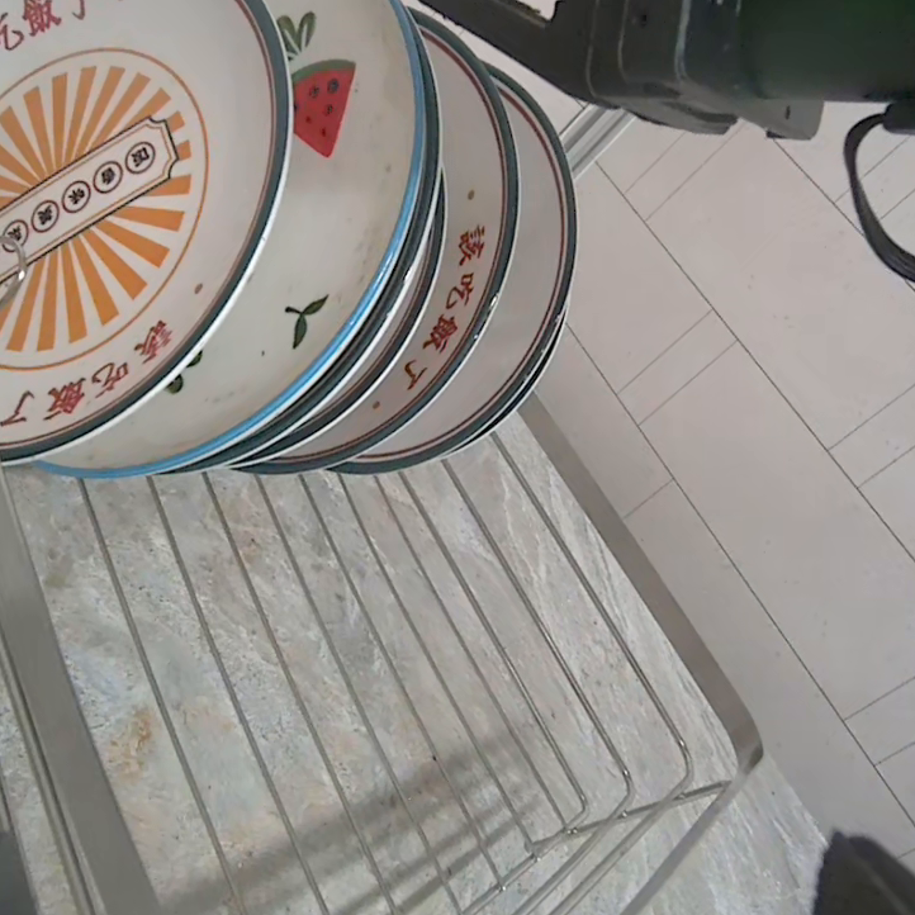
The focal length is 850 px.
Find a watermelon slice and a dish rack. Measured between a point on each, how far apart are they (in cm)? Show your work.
Watermelon slice: pixel (319, 83), depth ≈ 30.0 cm
Dish rack: pixel (327, 721), depth ≈ 35.9 cm
Offset across the image ≈ 23.2 cm
Depth offset = 35.9 − 30.0 = 5.9 cm
Distance = √(offset across the image² + depth offset²) = √(23.2² + 5.9²) = 23.9 cm
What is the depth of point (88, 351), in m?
0.27
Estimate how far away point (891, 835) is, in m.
0.69
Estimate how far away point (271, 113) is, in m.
0.26
